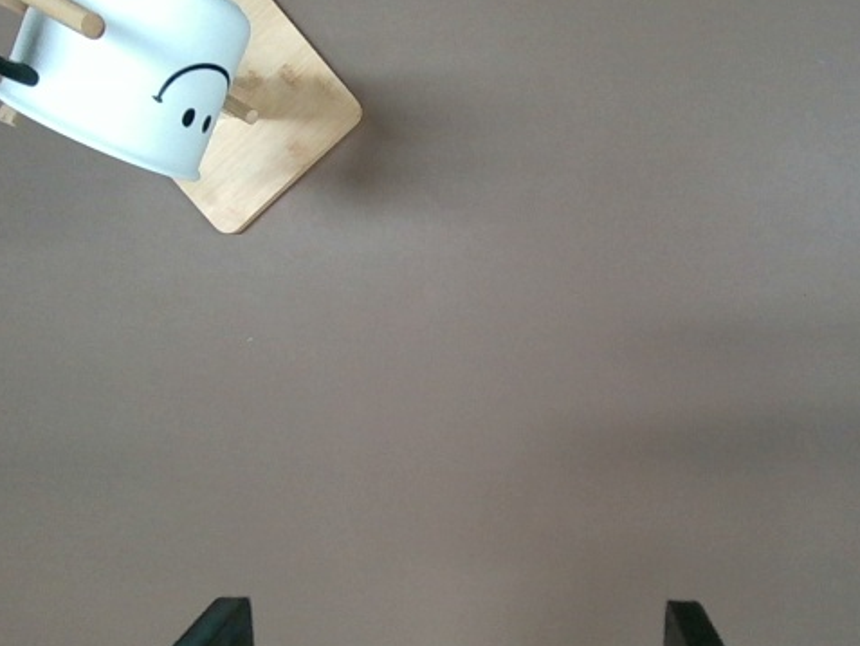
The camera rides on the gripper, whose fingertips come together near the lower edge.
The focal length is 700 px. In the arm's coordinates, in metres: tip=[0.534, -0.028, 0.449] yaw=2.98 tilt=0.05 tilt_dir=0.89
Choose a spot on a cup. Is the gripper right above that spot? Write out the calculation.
Cup: at (139, 94)
Going straight down, the gripper lands at: (505, 375)
Offset right in the picture: about -0.156 m
Offset up in the picture: about 0.169 m
Picture right, in the arm's axes = (cos(yaw), sin(yaw)) = (cos(2.98), sin(2.98)) = (-0.987, 0.161)
Picture up, in the arm's axes = (-sin(yaw), cos(yaw)) = (-0.161, -0.987)
Move = offset right * picture right + offset up * picture up = -0.156 * (-0.987, 0.161) + 0.169 * (-0.161, -0.987) = (0.127, -0.192) m
Target = tip + move = (0.534, -0.028) + (0.127, -0.192) = (0.661, -0.220) m
Distance to move = sqrt(0.127^2 + (-0.192)^2) = 0.230 m
Lined up (within 0.02 m)? 0.230 >= 0.02, so no
